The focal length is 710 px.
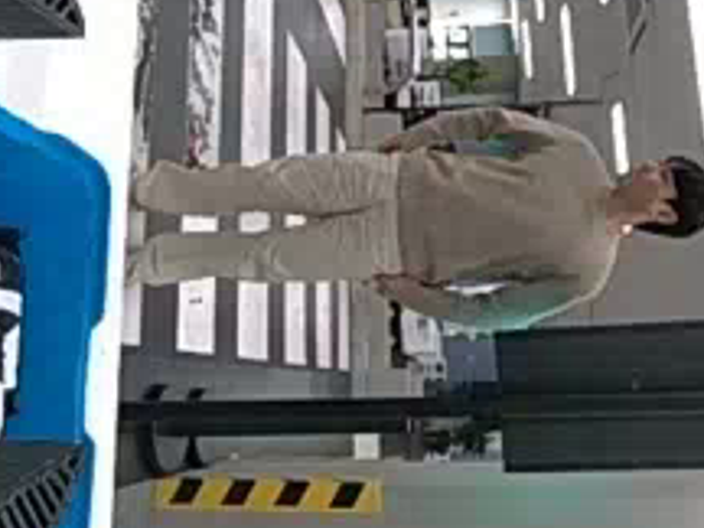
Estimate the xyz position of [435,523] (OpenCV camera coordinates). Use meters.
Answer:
(0.267, 0.837, 2.324)

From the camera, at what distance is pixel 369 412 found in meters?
1.682

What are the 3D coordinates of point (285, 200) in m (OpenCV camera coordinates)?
(-0.211, -0.202, 2.224)

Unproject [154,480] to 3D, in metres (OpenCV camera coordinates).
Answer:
(-0.685, 0.750, 2.473)

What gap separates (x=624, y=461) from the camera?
1.693m

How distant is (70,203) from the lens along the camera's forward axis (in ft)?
1.715

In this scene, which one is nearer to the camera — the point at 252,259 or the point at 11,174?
the point at 11,174

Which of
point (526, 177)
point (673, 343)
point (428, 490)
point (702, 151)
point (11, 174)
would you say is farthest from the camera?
point (702, 151)

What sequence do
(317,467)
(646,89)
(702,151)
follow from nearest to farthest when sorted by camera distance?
1. (317,467)
2. (702,151)
3. (646,89)

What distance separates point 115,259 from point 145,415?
1156 mm

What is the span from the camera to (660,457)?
66.09 inches

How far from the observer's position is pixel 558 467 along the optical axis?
5.655ft

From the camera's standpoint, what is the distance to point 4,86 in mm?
533

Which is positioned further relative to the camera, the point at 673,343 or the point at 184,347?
the point at 184,347

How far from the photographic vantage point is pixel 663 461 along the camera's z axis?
1681 mm

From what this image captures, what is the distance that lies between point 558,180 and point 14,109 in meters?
1.743

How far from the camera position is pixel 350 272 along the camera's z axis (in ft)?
7.156

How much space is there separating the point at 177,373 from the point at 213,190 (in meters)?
0.842

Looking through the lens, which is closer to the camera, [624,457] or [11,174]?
[11,174]

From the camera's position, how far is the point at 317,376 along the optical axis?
526.3 centimetres

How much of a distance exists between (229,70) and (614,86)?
4.250 m

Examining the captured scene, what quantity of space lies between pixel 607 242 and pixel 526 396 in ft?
2.225

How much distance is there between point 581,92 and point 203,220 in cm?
499.7
